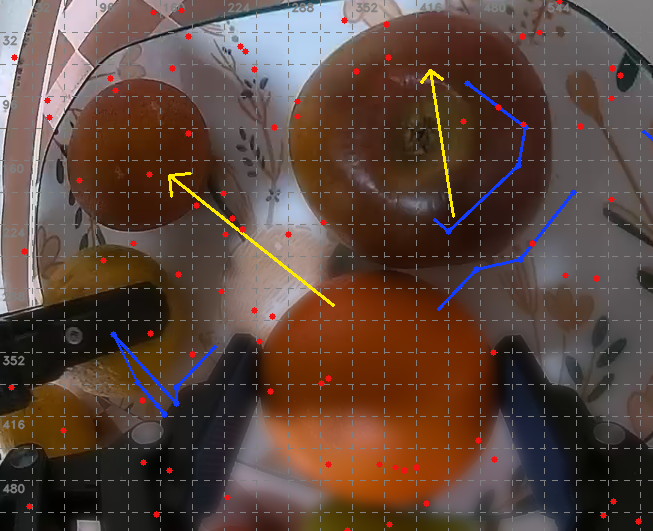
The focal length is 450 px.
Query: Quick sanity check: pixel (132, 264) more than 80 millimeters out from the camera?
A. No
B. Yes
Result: B
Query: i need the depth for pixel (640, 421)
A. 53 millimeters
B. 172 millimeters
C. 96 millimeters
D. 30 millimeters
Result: C
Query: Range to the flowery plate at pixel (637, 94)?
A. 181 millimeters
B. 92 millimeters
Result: B
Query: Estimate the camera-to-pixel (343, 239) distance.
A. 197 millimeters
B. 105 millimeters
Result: B
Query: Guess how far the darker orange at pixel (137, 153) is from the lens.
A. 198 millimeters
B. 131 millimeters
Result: B
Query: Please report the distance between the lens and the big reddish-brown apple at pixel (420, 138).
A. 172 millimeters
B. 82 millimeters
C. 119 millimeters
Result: B
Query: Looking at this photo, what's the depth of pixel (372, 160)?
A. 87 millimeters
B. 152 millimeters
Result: A
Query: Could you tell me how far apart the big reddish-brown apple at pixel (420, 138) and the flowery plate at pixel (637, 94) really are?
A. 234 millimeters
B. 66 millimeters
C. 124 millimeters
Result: B
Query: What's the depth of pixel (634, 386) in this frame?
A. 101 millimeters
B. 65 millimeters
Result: A
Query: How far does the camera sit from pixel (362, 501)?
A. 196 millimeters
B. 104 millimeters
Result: B
